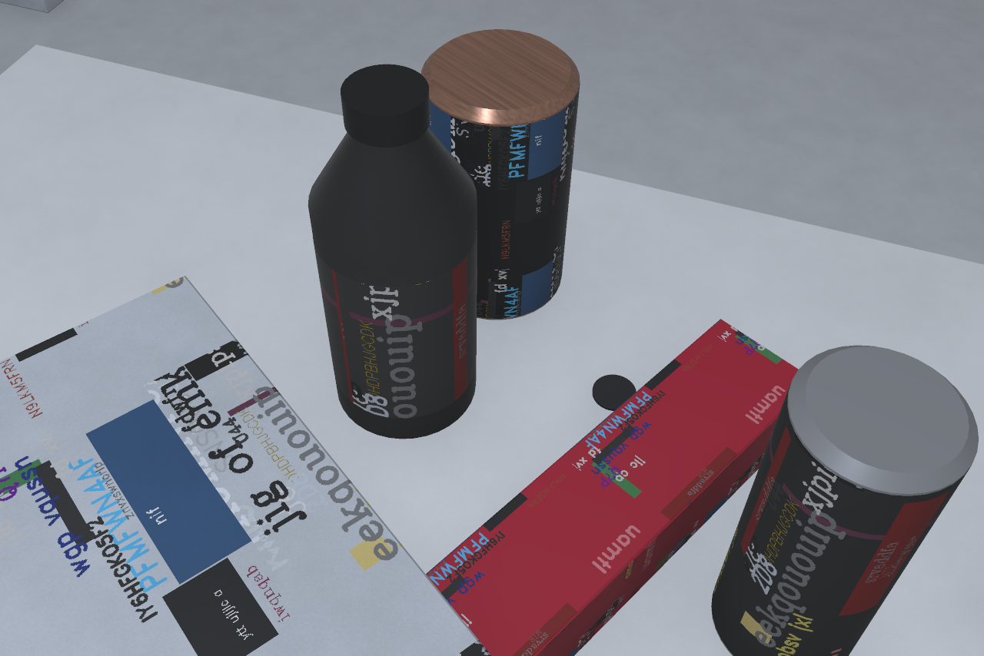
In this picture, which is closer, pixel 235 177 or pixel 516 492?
pixel 516 492

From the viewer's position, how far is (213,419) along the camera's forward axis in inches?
14.66

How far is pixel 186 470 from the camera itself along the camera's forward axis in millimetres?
357

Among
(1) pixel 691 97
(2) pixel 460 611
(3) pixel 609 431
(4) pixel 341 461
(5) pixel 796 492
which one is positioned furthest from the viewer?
(1) pixel 691 97

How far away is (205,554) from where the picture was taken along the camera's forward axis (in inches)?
13.21

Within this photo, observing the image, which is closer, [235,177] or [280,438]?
[280,438]

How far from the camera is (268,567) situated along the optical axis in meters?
0.333

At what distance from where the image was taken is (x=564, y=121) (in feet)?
1.357

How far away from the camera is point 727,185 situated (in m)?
1.557

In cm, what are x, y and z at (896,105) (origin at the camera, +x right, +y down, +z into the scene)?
(67.8, -37.3, 170.2)

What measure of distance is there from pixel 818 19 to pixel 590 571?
1.751m

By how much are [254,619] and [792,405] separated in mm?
178

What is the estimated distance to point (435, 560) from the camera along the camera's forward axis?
0.402 meters

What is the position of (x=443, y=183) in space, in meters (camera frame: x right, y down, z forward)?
(-0.017, -0.052, 0.362)

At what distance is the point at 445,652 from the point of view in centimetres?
31.4

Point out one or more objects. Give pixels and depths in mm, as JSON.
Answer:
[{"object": "can", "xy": [510, 157], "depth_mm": 411}, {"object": "box", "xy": [618, 501], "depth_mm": 378}]

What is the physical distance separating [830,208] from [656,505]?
1257 mm

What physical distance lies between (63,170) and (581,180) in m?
0.285
